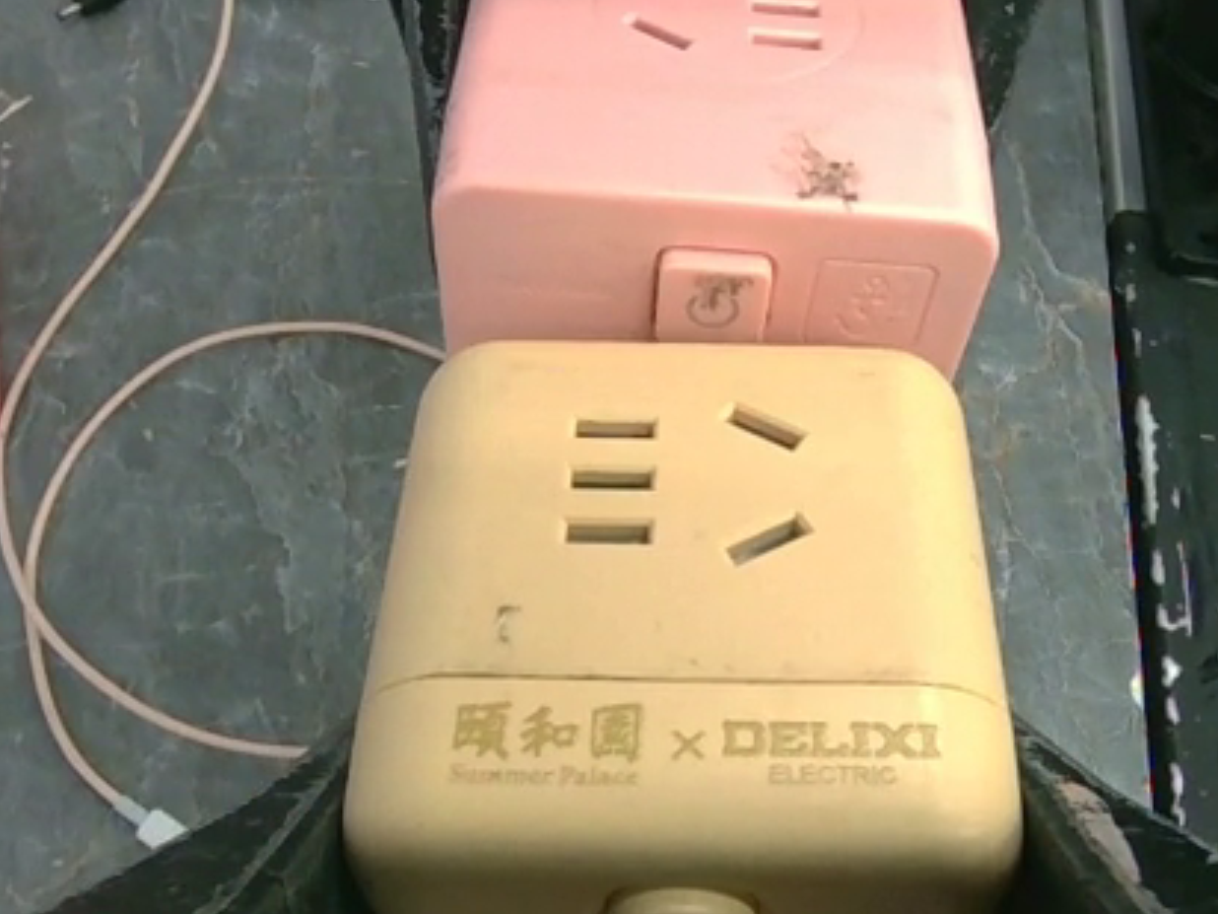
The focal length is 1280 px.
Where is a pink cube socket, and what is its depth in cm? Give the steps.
Location: (713, 143)
Edges: (446, 111), (986, 140)
Span in the image = √((986 - 446)² + (140 - 111)²) = 541 px
Physical span ≈ 5.5 cm
Distance from the camera = focal length · physical span / span in the image = 1280 · 5.5 / 541 = 13.0 cm
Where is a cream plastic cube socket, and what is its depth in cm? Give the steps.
Location: (687, 800)
Edges: (367, 690), (1006, 705)
Span in the image = √((1006 - 367)² + (705 - 690)²) = 639 px
Physical span ≈ 5.3 cm
Distance from the camera = focal length · physical span / span in the image = 1280 · 5.3 / 639 = 10.6 cm
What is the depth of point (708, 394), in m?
0.120
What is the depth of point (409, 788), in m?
0.100
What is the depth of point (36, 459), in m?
0.367
